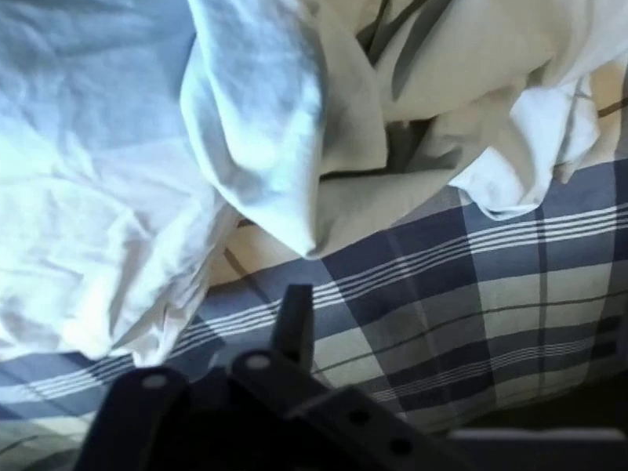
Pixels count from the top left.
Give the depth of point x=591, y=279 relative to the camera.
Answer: About 65.8 cm.
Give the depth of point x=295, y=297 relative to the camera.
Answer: About 14.5 cm.
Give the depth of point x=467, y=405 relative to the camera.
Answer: About 95.8 cm.
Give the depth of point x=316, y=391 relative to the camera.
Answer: About 9.9 cm.
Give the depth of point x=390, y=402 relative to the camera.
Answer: About 88.0 cm.
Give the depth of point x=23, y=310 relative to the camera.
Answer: About 40.7 cm.
